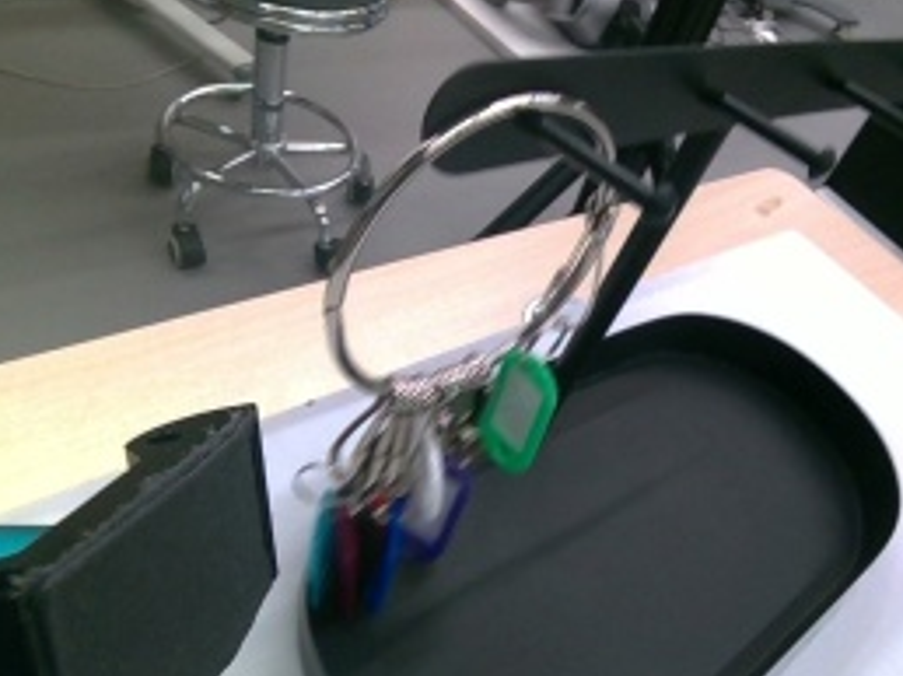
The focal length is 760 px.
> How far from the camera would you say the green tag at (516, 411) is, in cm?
approx. 22.5 cm
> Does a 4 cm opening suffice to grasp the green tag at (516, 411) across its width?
yes
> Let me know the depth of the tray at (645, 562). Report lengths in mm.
approx. 321 mm
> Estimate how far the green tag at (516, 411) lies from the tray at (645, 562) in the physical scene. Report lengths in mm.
approx. 127 mm
